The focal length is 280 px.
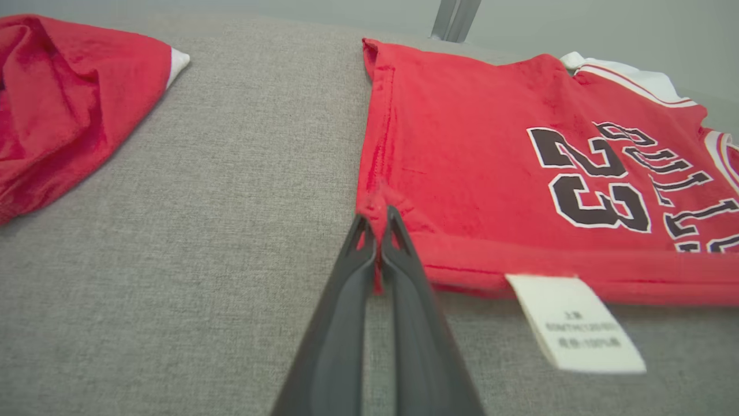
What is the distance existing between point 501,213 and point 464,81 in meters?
0.144

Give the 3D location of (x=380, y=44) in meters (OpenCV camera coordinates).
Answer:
(0.010, -0.146, 0.269)

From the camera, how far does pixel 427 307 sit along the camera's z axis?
67 mm

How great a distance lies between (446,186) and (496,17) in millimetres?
563

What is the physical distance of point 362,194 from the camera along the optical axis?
0.550 feet

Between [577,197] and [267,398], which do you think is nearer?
[267,398]

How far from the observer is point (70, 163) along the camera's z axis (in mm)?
154

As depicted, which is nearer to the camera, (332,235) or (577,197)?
(332,235)

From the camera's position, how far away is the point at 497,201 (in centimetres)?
19.1

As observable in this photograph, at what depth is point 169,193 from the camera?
0.162m

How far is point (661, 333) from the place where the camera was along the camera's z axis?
6.30 inches

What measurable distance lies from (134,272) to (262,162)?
0.294 feet

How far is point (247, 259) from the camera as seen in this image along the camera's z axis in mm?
148

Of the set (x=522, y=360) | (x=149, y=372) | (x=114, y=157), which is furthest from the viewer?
(x=114, y=157)

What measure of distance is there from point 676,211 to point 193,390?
1.092 feet

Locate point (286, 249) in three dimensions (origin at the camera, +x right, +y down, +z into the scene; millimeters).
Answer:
(-46, 29, 153)

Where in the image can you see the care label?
(574,329)

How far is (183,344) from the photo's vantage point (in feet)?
0.411
